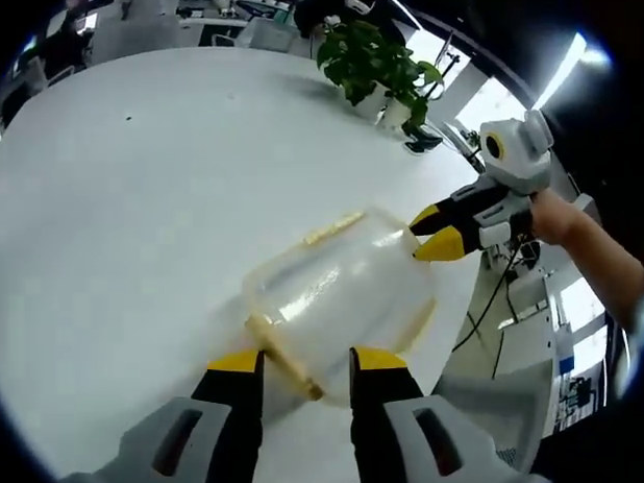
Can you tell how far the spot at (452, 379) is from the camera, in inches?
9in
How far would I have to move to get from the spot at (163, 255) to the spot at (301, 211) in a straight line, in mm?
167mm
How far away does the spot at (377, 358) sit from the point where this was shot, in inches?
4in
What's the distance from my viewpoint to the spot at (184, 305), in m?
0.16m
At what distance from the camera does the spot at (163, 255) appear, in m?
0.17m
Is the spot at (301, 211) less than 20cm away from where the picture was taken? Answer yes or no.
No
